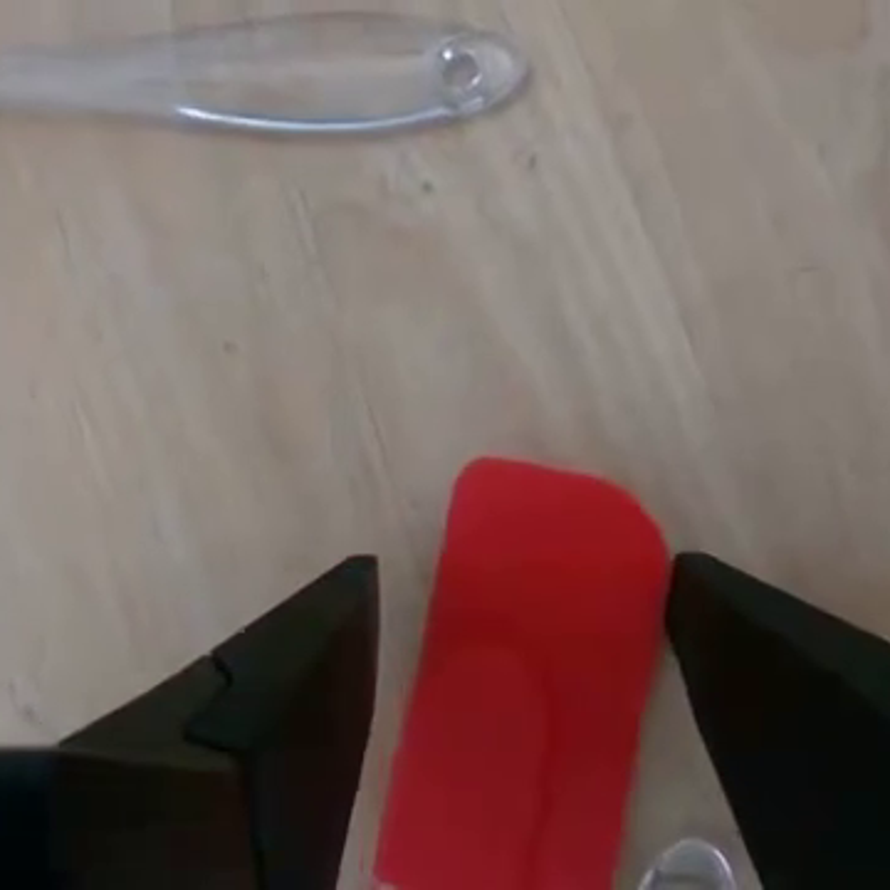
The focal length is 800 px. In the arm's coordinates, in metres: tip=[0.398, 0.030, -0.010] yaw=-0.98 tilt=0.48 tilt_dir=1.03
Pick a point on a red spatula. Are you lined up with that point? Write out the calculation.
Red spatula: pixel (522, 673)
Spot straight below the gripper: (524, 583)
Gap right in the image ≈ 0.001 m
Gap up in the image ≈ -0.011 m
Image right, in the arm's axes = (cos(yaw), sin(yaw)) = (cos(-0.98), sin(-0.98)) = (0.557, -0.830)
Image up, in the arm's axes = (-sin(yaw), cos(yaw)) = (0.830, 0.557)
Move = gap right × image right + gap up × image up = 0.001 × (0.557, -0.830) + (-0.011) × (0.830, 0.557) = (-0.009, -0.007) m
Target = tip + move = (0.398, 0.030) + (-0.009, -0.007) = (0.389, 0.023) m
Distance to move = √((-0.009)² + (-0.007)²) = 0.011 m
Lined up (within 0.02 m)? 0.011 < 0.02, so yes
